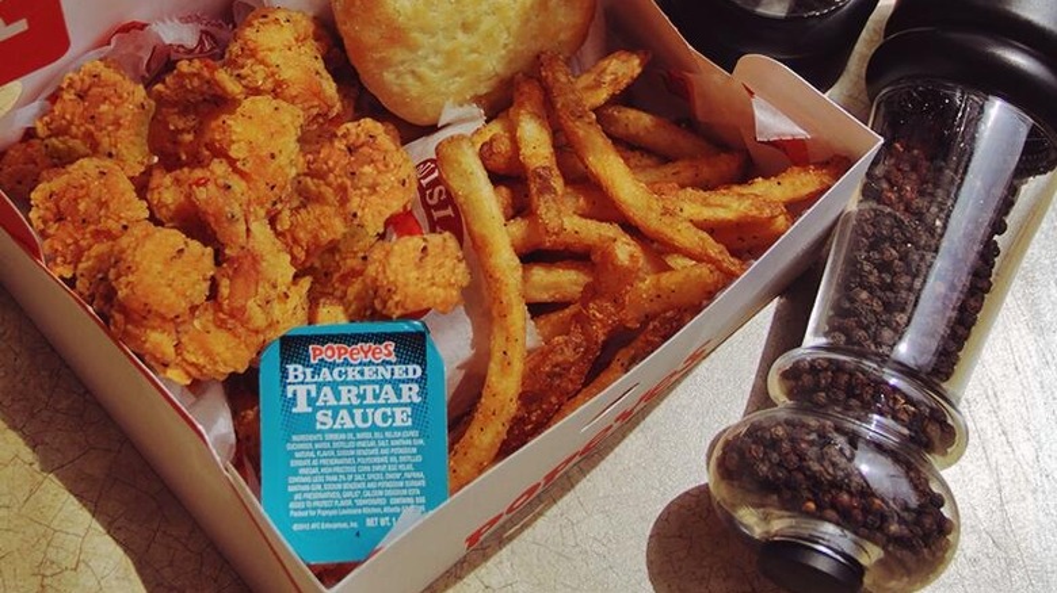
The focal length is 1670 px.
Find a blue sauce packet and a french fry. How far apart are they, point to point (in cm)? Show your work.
Blue sauce packet: at (350, 435), depth ≈ 42.6 cm
French fry: at (499, 309), depth ≈ 45.6 cm
Offset across the image ≈ 4.9 cm
Depth offset = 45.6 - 42.6 = 3.0 cm
Total distance = √(offset across the image² + depth offset²) = √(4.9² + 3.0²) = 5.7 cm
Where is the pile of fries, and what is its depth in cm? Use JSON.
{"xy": [596, 241], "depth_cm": 46.9}
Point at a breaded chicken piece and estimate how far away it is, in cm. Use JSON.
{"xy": [203, 302], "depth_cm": 43.3}
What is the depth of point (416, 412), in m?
0.429
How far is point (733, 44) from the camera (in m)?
0.543
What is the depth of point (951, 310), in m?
0.506
